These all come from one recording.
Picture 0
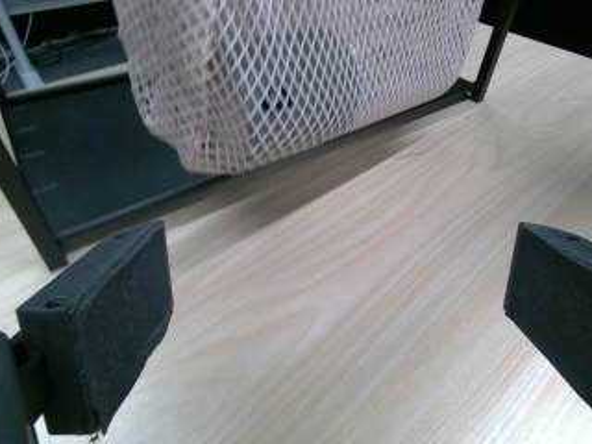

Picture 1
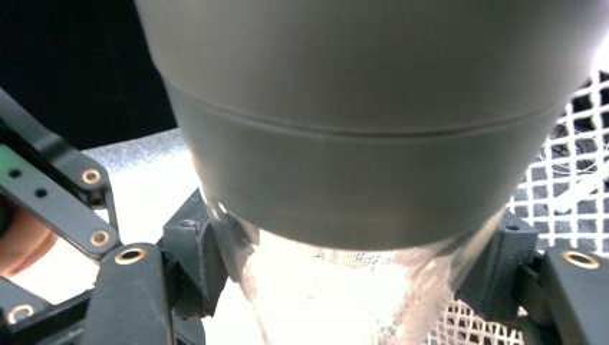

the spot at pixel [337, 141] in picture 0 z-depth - 339 mm.
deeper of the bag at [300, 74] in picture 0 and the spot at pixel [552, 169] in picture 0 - The spot at pixel [552, 169] in picture 0.
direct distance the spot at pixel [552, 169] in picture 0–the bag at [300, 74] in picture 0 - 240 mm.
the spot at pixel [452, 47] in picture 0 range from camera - 285 mm.
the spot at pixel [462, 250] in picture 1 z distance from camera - 63 mm.
